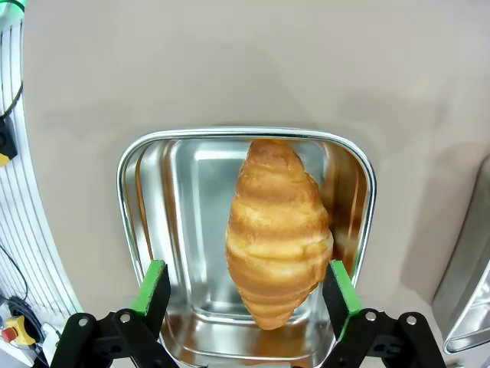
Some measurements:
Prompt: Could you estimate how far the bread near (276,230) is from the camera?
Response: Approximately 149mm.

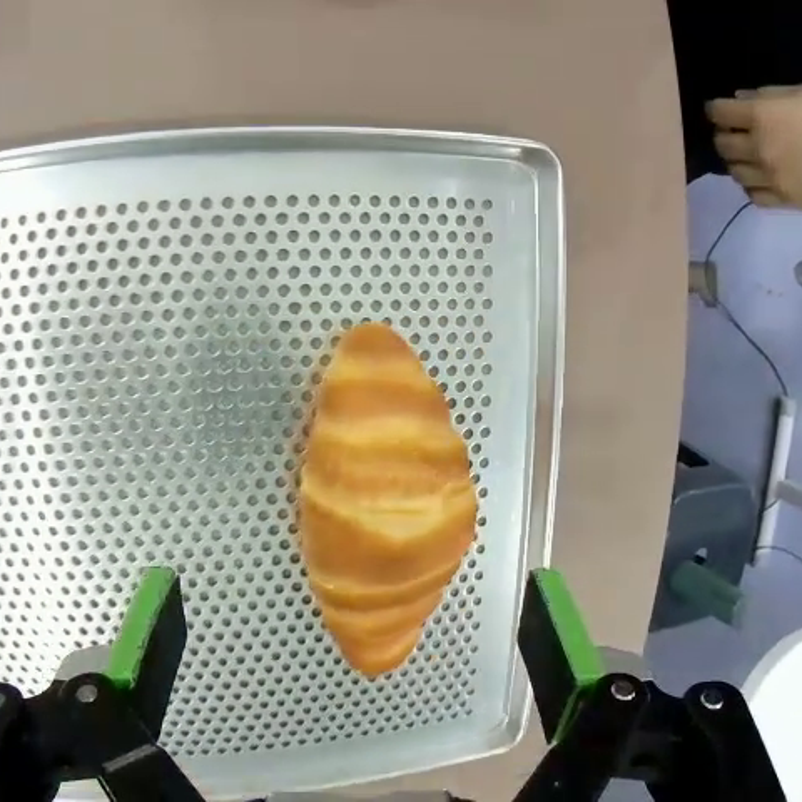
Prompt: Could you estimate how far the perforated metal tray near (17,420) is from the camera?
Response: Approximately 217mm.

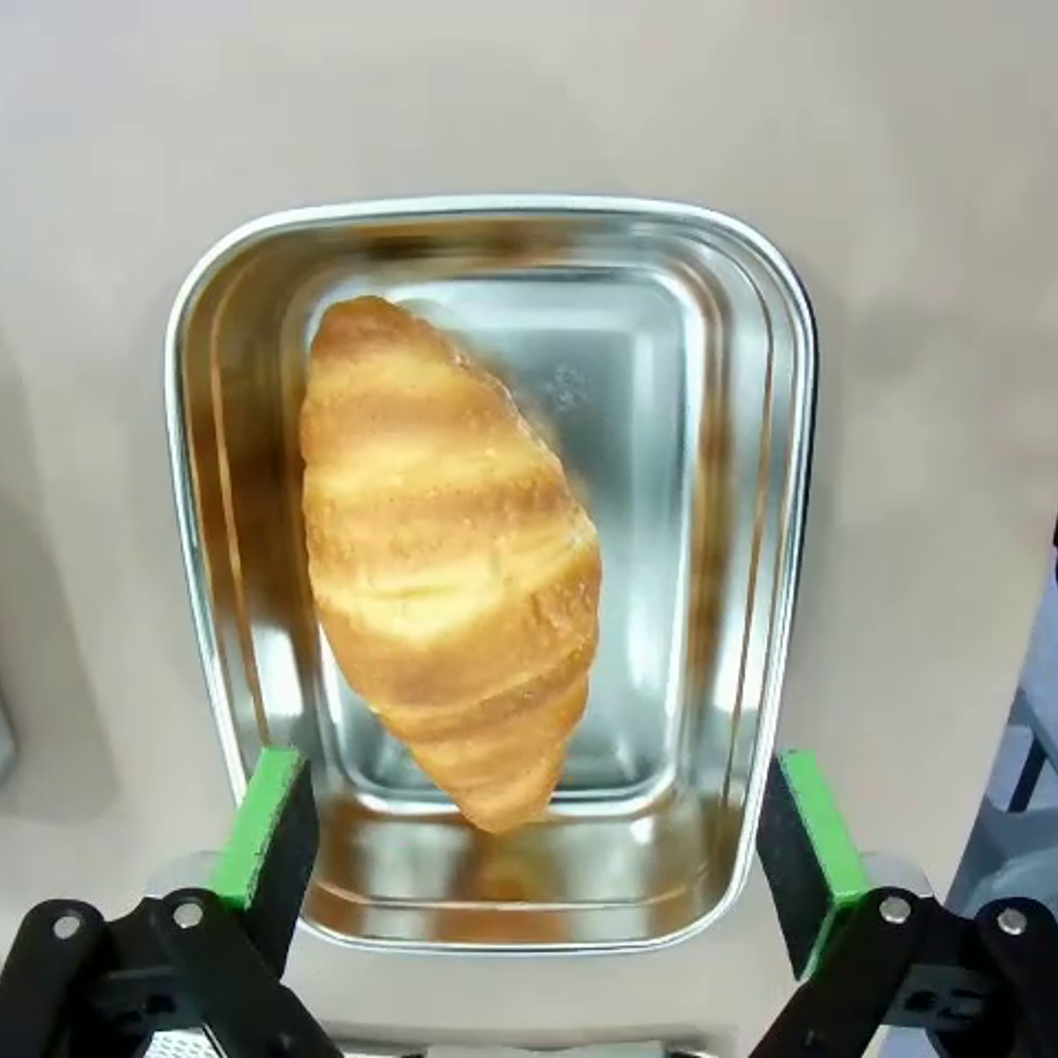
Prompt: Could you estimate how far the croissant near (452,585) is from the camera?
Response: Approximately 165mm.

